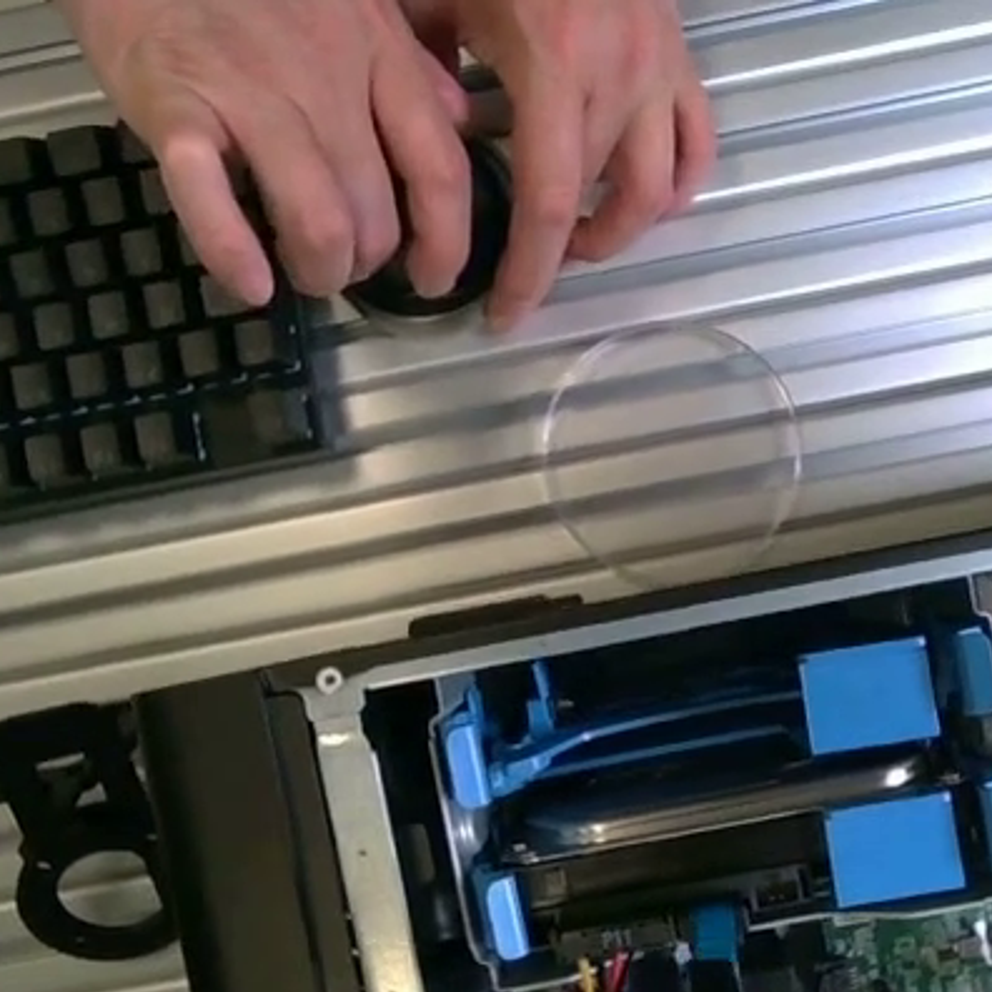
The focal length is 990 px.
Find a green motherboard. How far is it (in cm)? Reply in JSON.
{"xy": [950, 988], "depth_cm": 34.2}
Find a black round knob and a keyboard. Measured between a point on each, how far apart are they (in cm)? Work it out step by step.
Black round knob: at (389, 294), depth: about 33.7 cm
Keyboard: at (26, 349), depth: about 33.4 cm
Offset in the image plane: about 12.6 cm
Depth offset = 33.7 - 33.4 = 0.3 cm
Straight-line distance = sqrt(offset in the image plane^2 + depth offset^2) = sqrt(12.6^2 + 0.3^2) = 12.6 cm
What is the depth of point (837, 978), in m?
0.339
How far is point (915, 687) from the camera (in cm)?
20.1
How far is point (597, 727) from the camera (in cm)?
22.7
